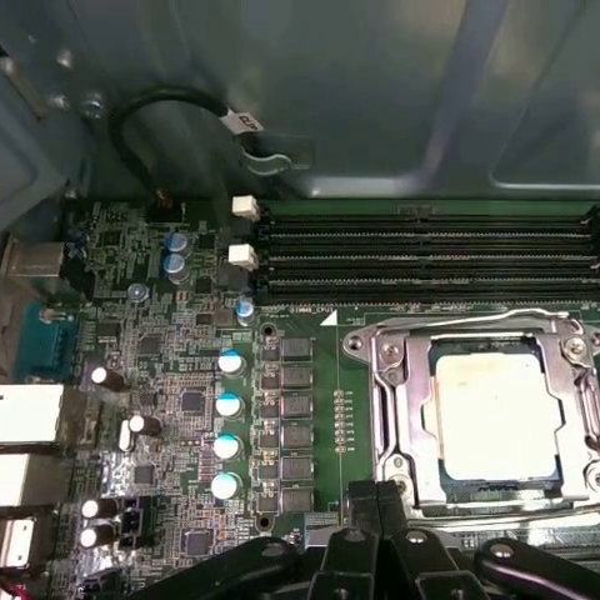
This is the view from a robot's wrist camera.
Side to side, the width of the cpu is about 1.9 inches.
Along the camera's viewing axis, the cpu is 6.7 inches out.
